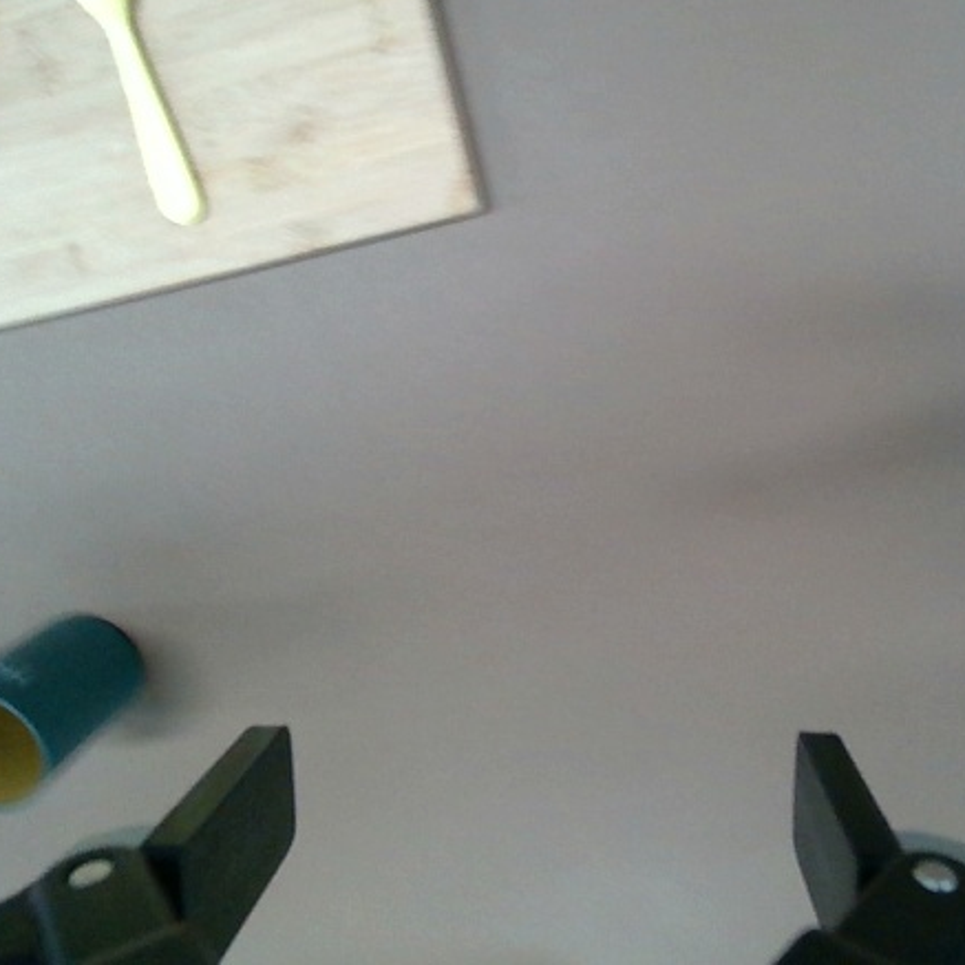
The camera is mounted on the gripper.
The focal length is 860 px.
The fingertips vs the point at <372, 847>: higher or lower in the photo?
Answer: Higher.
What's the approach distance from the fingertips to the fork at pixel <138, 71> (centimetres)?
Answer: Roughly 31.0 cm.
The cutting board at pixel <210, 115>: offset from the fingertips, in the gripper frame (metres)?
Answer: 0.200 m left / 0.197 m up / 0.316 m forward.
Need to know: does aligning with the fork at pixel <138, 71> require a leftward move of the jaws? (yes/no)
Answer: Yes.
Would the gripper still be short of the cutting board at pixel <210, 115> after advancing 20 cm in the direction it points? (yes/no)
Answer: Yes.
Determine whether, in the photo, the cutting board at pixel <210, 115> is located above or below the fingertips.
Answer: Above.
